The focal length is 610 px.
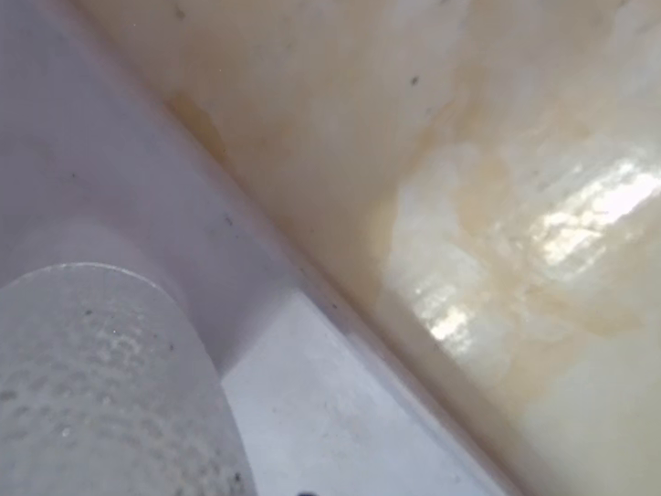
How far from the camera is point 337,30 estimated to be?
4.30 inches

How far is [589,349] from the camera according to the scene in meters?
0.132

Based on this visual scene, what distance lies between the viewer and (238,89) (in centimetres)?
11.4

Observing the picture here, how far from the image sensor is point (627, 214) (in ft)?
0.396

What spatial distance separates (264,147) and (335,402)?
2.12 inches

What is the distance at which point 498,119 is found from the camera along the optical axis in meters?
0.115

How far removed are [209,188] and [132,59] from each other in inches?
1.07

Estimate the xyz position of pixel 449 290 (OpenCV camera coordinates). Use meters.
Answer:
(0.023, 0.007, 0.128)

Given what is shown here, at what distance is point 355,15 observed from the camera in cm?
10.8

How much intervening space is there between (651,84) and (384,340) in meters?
0.067

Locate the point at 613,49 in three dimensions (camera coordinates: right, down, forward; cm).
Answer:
(4.9, -3.3, 10.9)

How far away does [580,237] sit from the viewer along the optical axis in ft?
0.402

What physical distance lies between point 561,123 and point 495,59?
0.65 inches

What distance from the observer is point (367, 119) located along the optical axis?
115mm

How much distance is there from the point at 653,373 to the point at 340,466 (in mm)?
67

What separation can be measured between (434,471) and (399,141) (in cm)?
6.9

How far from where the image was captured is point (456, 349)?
13.3cm

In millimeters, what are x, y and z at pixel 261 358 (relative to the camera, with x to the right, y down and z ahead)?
(-15, 21, 133)
